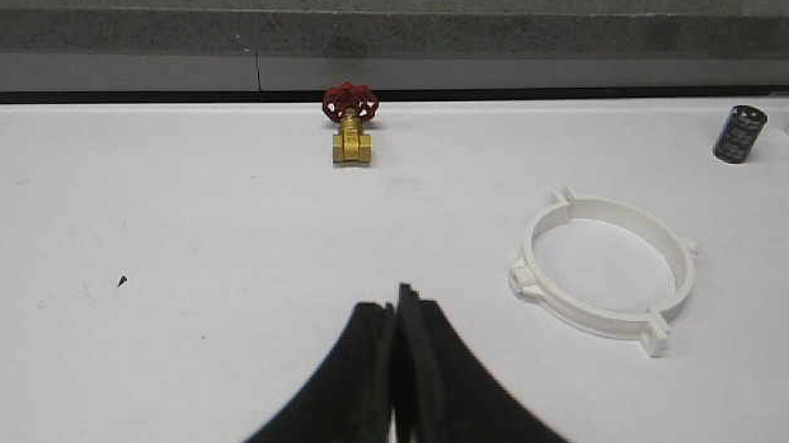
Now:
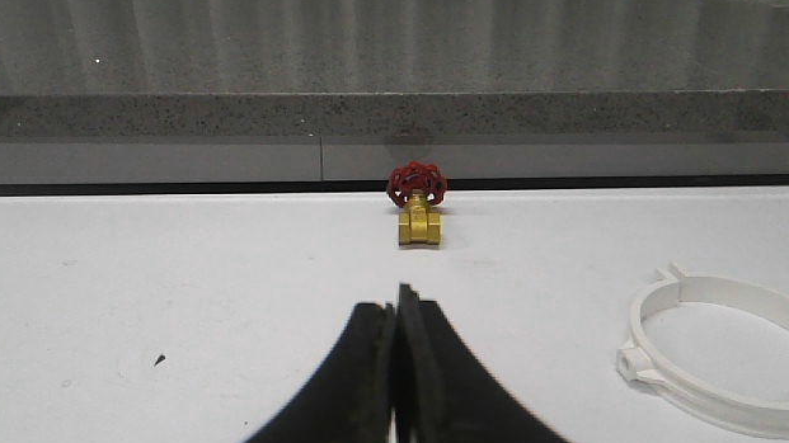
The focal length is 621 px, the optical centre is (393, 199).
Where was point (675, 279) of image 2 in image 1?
[566, 203]
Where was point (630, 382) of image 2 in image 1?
[518, 294]
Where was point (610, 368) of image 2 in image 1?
[504, 281]
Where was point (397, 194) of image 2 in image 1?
[330, 109]
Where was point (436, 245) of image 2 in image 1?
[367, 163]
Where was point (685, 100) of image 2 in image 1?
[599, 24]
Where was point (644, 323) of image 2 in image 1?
[536, 241]
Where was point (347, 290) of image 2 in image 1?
[289, 211]
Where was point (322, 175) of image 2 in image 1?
[259, 85]
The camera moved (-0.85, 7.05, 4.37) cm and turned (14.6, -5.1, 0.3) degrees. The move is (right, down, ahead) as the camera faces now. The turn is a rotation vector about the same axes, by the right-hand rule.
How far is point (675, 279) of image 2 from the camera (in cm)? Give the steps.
Same point in image 1: (566, 203)
Lens distortion: small
With the camera's turn undone = (566, 203) rotated by (-14.6, 5.1, -0.3) degrees = (635, 367)
Disparity in y = 367 - 279 = 88 px
Pixels from centre = 367 - 199 = 168 px
Depth = (focal length * move down - pixels from centre * move ahead) / disparity = (621 * 7.05 - 168 * 4.37) / 88 = (4378.05 - 734.16) / 88 = 3643.89 / 88 = 41.4 cm
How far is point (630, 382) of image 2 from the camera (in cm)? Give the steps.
Same point in image 1: (518, 294)
Lens distortion: small
With the camera's turn undone = (518, 294) rotated by (-14.6, 5.1, -0.3) degrees = (590, 470)
Disparity in y = 470 - 382 = 88 px
Pixels from centre = 470 - 199 = 271 px
Depth = (focal length * move down - pixels from centre * move ahead) / disparity = (621 * 7.05 - 271 * 4.37) / 88 = (4378.05 - 1184.27) / 88 = 3193.78 / 88 = 36.3 cm
